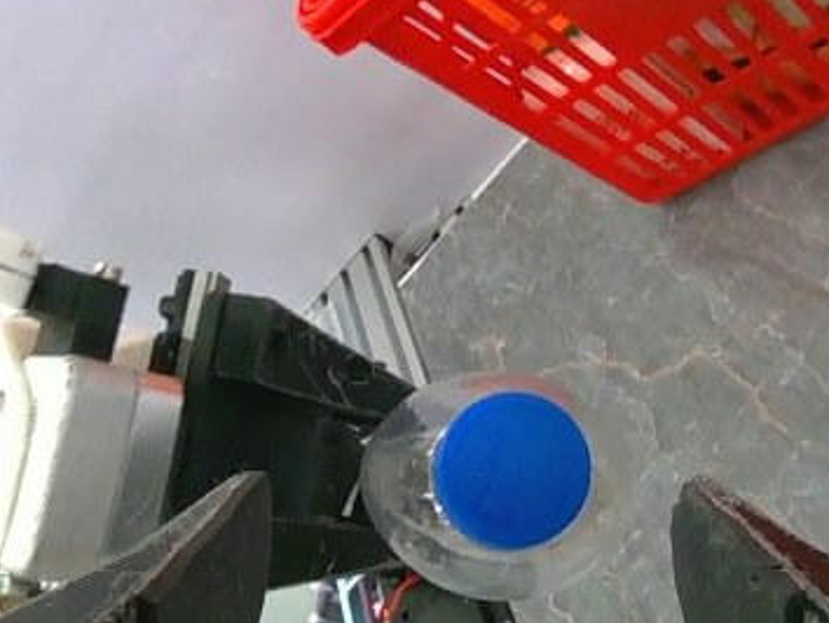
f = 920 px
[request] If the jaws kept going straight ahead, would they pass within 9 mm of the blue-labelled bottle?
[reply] no
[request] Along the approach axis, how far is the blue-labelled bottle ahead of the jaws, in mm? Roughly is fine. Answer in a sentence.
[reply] The blue-labelled bottle is 14 mm ahead.
